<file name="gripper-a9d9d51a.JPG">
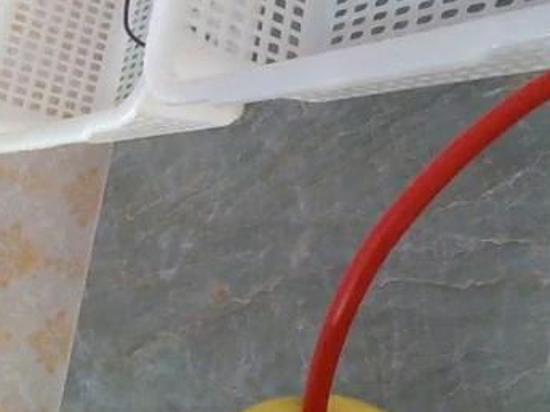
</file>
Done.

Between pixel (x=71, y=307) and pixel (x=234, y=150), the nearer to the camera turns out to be pixel (x=234, y=150).
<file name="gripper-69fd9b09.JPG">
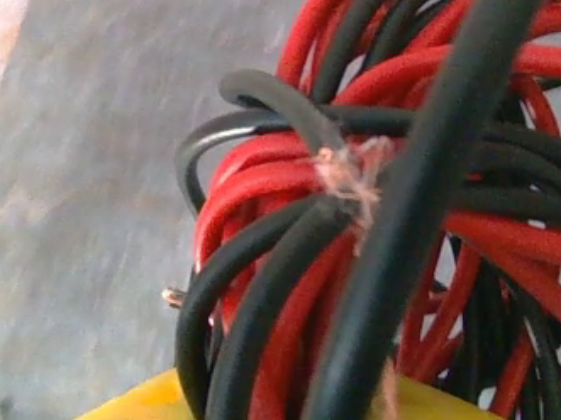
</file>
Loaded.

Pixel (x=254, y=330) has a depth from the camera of 6.2 centimeters.
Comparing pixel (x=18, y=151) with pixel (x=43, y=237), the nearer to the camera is pixel (x=43, y=237).
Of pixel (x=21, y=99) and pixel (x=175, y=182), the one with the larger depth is pixel (x=21, y=99).
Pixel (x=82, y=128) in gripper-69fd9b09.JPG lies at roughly 44.2 centimeters from the camera.
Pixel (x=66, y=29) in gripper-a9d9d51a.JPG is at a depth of 57.0 centimeters.
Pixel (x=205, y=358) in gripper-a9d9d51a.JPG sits 42.1 centimeters from the camera.
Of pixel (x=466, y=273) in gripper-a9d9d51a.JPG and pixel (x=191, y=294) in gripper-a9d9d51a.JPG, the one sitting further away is pixel (x=191, y=294) in gripper-a9d9d51a.JPG.
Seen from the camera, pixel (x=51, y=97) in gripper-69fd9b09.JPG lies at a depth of 49.6 centimeters.
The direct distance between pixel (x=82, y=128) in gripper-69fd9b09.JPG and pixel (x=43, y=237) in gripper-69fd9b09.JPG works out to 8.0 centimeters.
